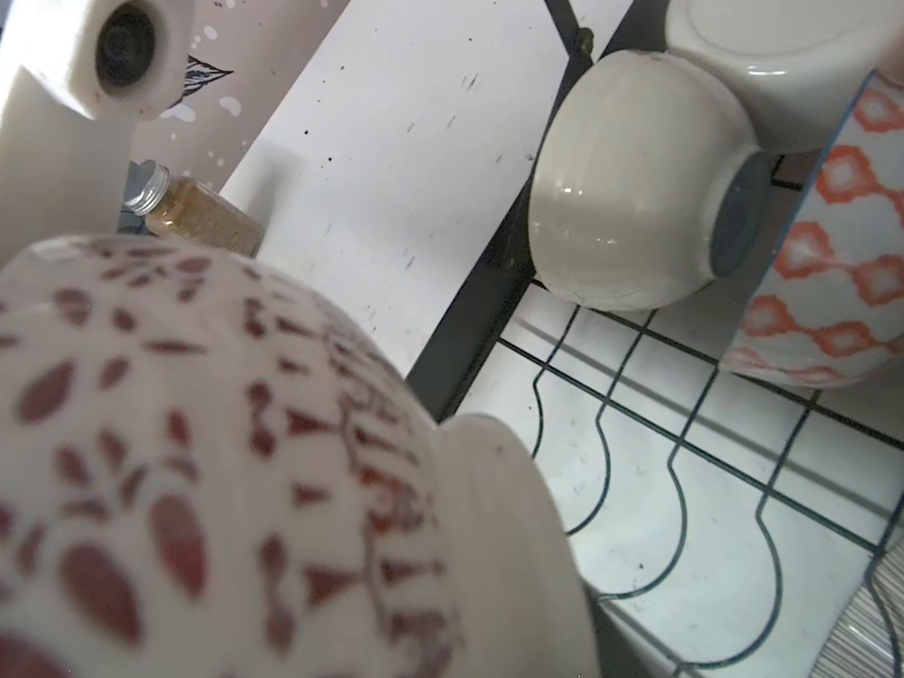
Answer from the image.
<question>How far should I advance the hand so its fingertips are level with the white bowl at <654, 169>?</question>
<answer>Roughly 0.143 metres.</answer>
<question>Relative to my fingertips, how far to the side is the white bowl at <654, 169>?</question>
<answer>Right by 0.106 metres.</answer>
